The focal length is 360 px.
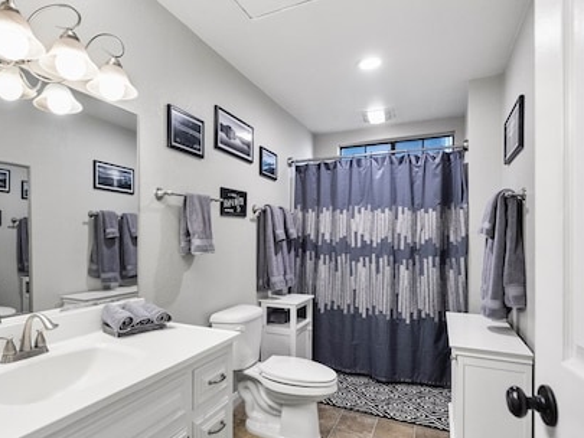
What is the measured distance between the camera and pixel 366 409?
2.57 m

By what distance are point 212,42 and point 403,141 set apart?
2.29 meters

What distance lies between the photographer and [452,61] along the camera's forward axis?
266 cm

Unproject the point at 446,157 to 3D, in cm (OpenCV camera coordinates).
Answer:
(120, -48, 317)

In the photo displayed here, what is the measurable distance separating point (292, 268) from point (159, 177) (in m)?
1.67

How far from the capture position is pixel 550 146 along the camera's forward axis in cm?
73

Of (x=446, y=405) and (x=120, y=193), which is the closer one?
(x=120, y=193)

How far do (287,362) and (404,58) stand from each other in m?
2.12

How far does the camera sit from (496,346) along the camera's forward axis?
1.89 metres

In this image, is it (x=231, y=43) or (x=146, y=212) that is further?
(x=231, y=43)

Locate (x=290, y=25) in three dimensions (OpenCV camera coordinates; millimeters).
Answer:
(-33, -1084, 2118)

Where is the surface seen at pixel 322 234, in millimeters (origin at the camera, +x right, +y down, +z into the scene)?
(242, 148, 3394)

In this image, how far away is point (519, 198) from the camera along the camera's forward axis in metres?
2.07

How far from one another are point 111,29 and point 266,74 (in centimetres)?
131

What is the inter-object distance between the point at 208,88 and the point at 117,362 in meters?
1.71

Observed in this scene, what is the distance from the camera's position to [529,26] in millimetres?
2092

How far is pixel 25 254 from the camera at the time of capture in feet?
3.86

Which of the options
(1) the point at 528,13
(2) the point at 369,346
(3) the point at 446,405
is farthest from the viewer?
(2) the point at 369,346

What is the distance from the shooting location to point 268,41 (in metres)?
2.27

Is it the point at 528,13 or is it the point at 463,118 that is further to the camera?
the point at 463,118

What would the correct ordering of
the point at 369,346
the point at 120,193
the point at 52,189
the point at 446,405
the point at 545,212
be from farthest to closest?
the point at 369,346
the point at 446,405
the point at 120,193
the point at 52,189
the point at 545,212

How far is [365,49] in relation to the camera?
2444mm

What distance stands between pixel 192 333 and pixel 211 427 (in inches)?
14.3
